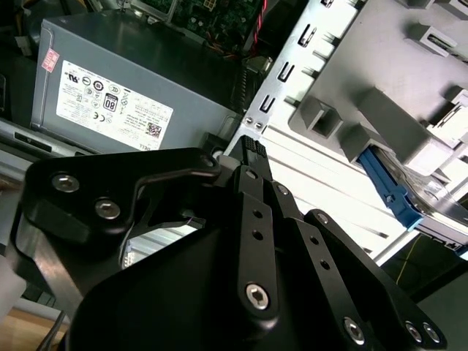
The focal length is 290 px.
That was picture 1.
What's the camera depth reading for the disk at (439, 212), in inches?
9.9 inches

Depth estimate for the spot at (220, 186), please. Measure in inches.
4.4 inches

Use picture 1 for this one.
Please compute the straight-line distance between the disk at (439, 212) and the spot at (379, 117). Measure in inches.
4.3 inches

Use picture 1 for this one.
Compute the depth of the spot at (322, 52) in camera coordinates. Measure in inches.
12.7 inches

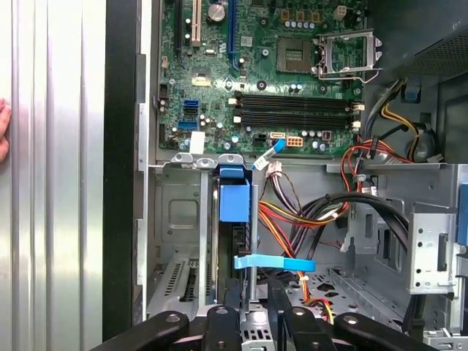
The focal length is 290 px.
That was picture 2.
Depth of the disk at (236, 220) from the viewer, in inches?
8.1 inches

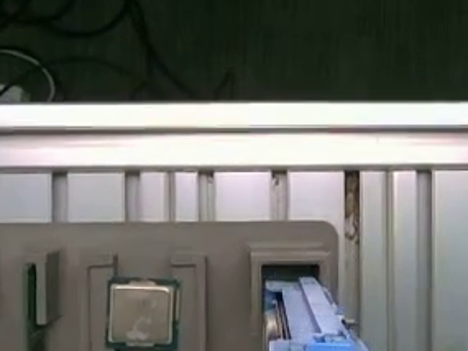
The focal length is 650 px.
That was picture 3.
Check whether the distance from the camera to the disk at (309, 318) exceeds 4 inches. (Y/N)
Y

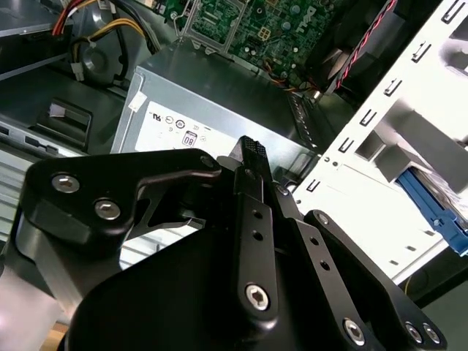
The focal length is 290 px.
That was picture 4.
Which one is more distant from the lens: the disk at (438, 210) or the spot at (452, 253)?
The spot at (452, 253)

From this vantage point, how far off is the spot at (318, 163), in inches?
8.0 inches

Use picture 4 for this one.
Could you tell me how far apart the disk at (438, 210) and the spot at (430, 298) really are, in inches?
76.6 inches

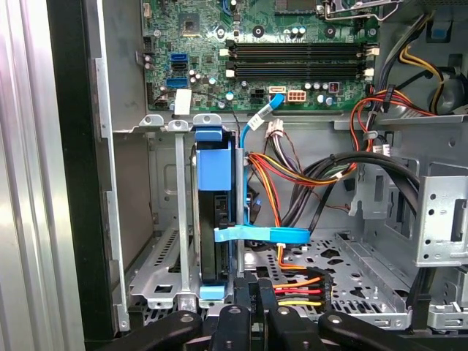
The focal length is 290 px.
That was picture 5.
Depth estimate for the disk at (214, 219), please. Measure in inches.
7.6 inches

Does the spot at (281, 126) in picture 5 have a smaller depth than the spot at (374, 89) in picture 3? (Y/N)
Y

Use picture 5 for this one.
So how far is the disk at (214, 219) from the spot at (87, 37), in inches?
5.1 inches

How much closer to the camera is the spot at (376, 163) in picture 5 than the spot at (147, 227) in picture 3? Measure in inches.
3.8 inches

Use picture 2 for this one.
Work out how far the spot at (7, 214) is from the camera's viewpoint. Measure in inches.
13.6 inches

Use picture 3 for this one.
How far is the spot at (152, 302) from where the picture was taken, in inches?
13.2 inches

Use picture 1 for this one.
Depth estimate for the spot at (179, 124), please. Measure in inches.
8.2 inches

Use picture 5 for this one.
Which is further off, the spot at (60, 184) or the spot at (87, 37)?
The spot at (60, 184)

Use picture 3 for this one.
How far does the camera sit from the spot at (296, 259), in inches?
12.8 inches

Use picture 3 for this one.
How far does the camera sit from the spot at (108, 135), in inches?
14.2 inches

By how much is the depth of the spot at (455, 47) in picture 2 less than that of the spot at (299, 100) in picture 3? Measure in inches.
37.3 inches

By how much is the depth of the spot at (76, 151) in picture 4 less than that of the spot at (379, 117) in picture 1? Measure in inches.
3.3 inches

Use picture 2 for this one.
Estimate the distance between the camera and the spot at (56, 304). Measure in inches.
13.9 inches

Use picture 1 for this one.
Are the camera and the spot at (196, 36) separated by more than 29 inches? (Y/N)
N

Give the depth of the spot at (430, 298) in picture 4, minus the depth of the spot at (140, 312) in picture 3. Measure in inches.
56.6 inches

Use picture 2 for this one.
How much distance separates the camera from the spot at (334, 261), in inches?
14.7 inches

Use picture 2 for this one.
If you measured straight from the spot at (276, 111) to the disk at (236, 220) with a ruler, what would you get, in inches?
7.2 inches

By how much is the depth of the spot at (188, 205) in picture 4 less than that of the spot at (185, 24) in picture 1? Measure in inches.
7.4 inches

